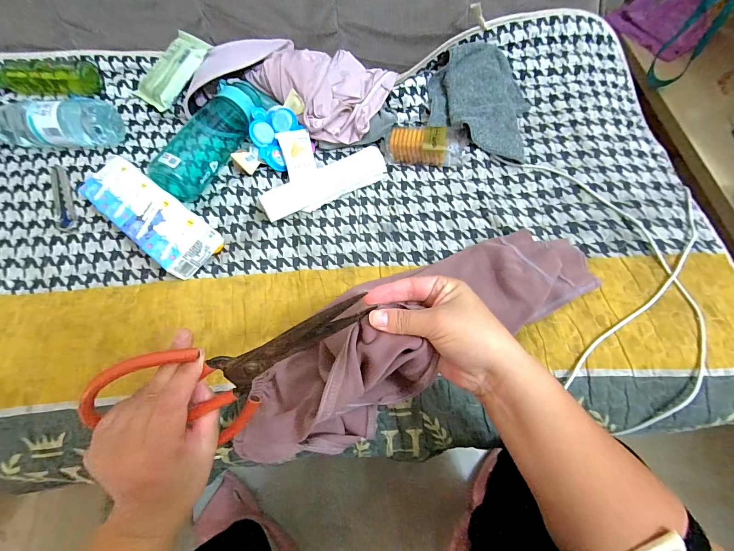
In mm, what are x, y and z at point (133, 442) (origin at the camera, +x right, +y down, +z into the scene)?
(-154, 109, 218)

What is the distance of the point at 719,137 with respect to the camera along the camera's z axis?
2.097 ft

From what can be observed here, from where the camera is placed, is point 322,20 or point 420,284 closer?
point 420,284

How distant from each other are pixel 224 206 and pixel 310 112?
19.9 cm

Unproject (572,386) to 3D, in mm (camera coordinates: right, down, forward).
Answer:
(231, 125, 374)

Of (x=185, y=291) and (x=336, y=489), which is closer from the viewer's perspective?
(x=185, y=291)

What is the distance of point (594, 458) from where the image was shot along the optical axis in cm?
22.5

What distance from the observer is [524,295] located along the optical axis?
0.376m

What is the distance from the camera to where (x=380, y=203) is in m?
0.502

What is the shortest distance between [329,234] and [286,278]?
89mm

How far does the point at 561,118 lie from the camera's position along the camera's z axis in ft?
1.748

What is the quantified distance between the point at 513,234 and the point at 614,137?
0.849ft

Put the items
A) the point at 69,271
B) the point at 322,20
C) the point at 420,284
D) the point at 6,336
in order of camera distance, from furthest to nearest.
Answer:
the point at 322,20 > the point at 69,271 > the point at 6,336 > the point at 420,284

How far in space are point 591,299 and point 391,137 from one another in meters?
0.349

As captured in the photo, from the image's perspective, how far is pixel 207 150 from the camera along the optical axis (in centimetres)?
53.2

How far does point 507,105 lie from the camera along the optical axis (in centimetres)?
52.8

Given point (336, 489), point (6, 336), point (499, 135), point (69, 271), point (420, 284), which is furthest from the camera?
point (336, 489)

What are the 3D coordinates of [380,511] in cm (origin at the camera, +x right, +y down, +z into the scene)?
(2.7, 46.9, 66.2)

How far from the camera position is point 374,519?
2.151 ft

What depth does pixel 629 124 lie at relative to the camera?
1.717 feet

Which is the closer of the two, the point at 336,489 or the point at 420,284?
the point at 420,284

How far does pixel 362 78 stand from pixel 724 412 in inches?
25.36

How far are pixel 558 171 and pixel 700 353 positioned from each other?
0.278 meters
